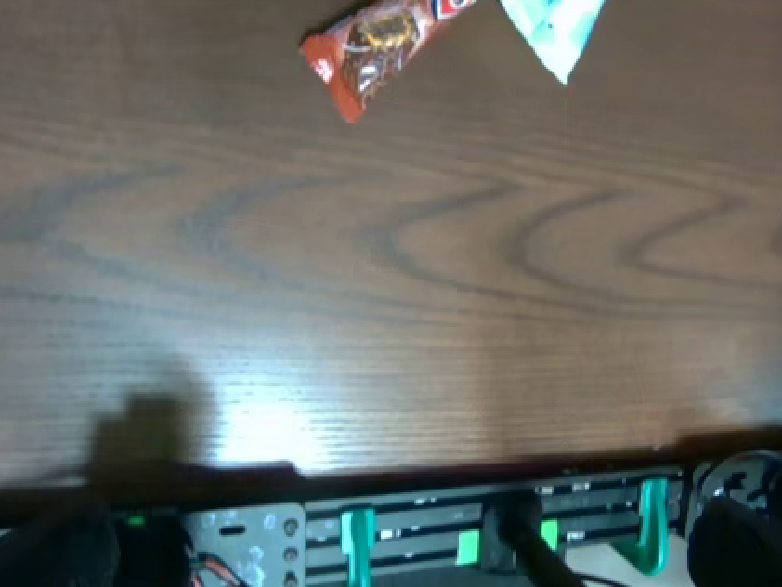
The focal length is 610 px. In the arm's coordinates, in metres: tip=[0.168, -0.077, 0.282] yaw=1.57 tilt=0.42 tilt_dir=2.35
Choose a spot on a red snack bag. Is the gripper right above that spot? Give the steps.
Red snack bag: pixel (357, 54)
Where the gripper would land: (254, 296)
Offset right in the image ≈ 0.061 m
Offset up in the image ≈ 0.143 m
Image right, in the arm's axes = (cos(yaw), sin(yaw)) = (cos(1.57), sin(1.57)) = (0.001, 1.000)
Image up, in the arm's axes = (-sin(yaw), cos(yaw)) = (-1.000, 0.001)
Move = offset right * image right + offset up * image up = 0.061 * (0.001, 1.000) + 0.143 * (-1.000, 0.001) = (-0.143, 0.061) m
Goal = tip + move = (0.168, -0.077) + (-0.143, 0.061) = (0.025, -0.016) m
Distance to move = sqrt((-0.143)^2 + 0.061^2) = 0.155 m
Lined up (within 0.02 m)? 0.155 >= 0.02, so no
